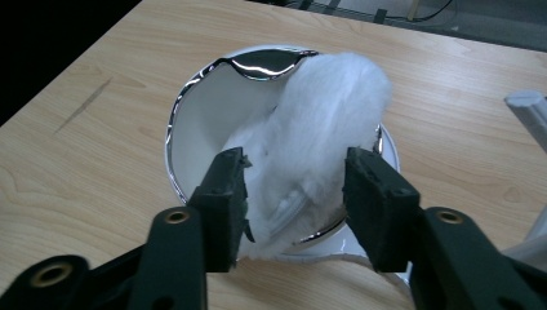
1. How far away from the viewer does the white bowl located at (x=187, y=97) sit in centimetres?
17.6
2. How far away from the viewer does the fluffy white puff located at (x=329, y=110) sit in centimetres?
11.2
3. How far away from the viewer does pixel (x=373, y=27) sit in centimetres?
34.8
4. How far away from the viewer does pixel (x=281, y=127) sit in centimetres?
12.6
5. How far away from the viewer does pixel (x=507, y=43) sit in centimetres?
118.7
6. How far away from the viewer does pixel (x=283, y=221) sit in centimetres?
11.7
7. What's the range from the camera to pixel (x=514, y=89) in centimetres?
27.9
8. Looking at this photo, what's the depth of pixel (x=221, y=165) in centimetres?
9.0
